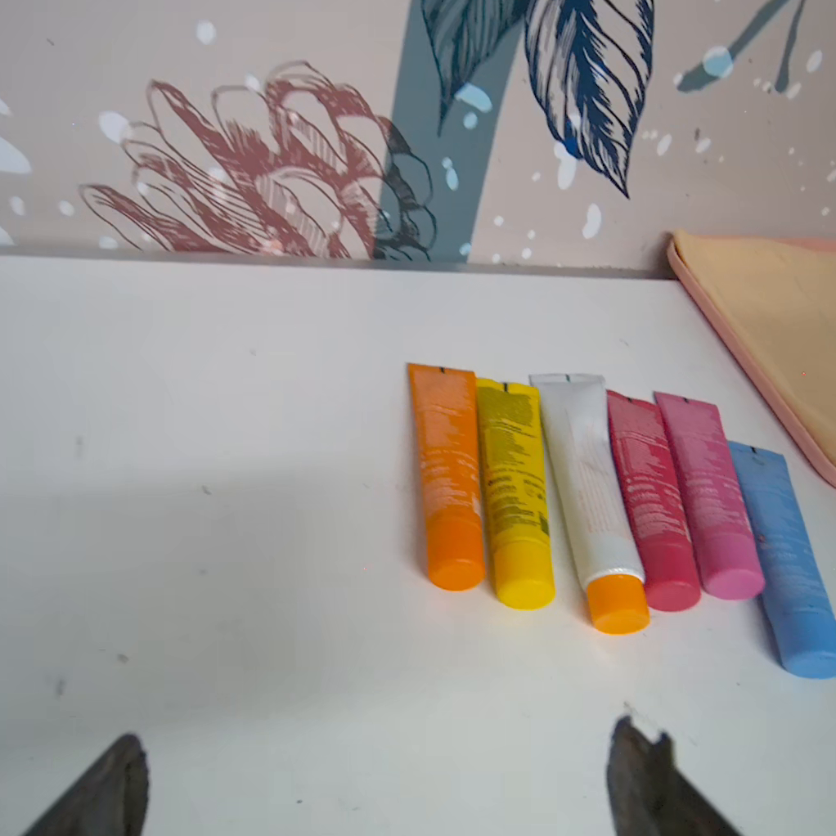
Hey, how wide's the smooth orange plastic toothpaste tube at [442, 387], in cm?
Around 3.3 centimeters, I'd say.
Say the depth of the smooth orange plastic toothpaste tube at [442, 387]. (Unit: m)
It's roughly 0.359 meters from the lens.
